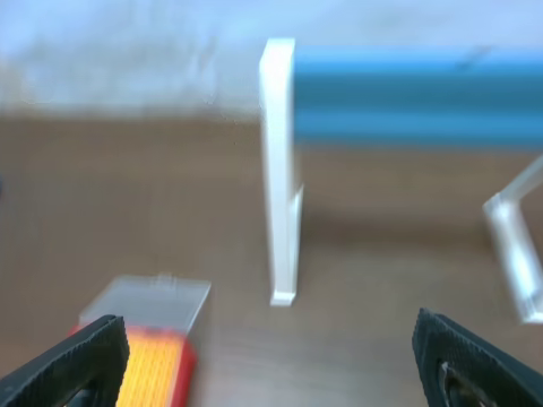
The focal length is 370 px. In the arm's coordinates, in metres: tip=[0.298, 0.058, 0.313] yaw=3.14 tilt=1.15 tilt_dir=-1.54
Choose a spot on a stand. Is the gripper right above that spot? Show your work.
Stand: pixel (432, 95)
Where the gripper would land: below the picture
Gap right in the picture ≈ 0.107 m
Gap up in the picture ≈ 0.192 m
Picture right, in the arm's axes = (cos(yaw), sin(yaw)) = (cos(3.14), sin(3.14)) = (-1.000, 0.002)
Picture up, in the arm's axes = (-sin(yaw), cos(yaw)) = (-0.002, -1.000)
Move = gap right * picture right + gap up * picture up = 0.107 * (-1.000, 0.002) + 0.192 * (-0.002, -1.000) = (-0.107, -0.192) m
Target = tip + move = (0.298, 0.058) + (-0.107, -0.192) = (0.191, -0.134) m
Length of the move = sqrt((-0.107)^2 + (-0.192)^2) = 0.220 m
Lined up (within 0.02 m)? 0.220 >= 0.02, so no
